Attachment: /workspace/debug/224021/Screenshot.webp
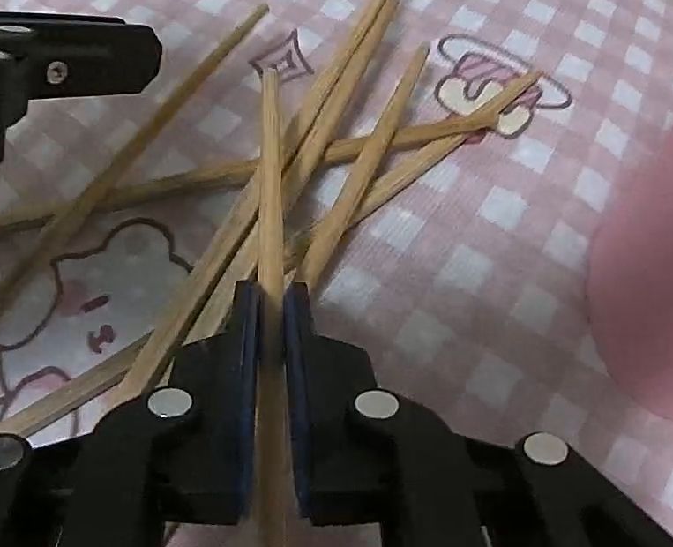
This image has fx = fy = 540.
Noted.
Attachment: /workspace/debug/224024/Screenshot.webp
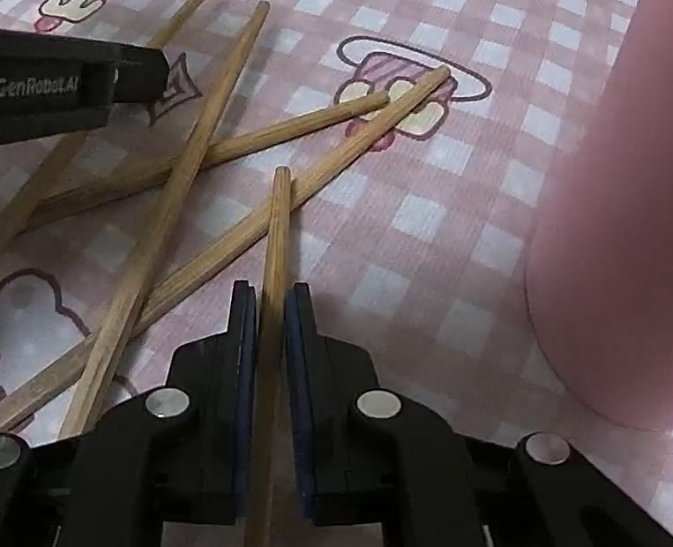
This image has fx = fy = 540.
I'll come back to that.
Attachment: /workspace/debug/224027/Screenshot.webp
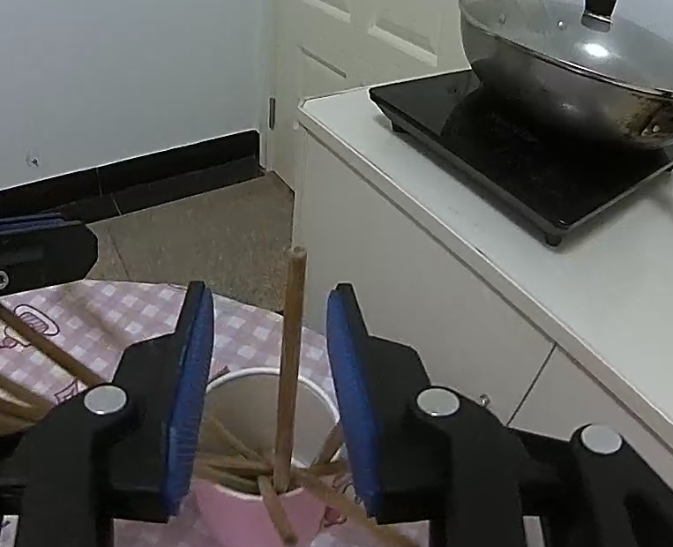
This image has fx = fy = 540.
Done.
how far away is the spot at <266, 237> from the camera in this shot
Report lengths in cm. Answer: 164.4
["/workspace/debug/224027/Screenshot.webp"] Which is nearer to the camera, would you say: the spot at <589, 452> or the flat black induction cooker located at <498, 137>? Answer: spot at <589, 452>
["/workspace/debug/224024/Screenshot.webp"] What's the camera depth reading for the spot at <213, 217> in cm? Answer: 15.2
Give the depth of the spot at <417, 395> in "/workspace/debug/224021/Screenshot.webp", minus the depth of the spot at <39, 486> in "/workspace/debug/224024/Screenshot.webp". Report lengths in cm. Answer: 7.9
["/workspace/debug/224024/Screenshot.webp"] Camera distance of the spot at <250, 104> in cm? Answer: 17.0
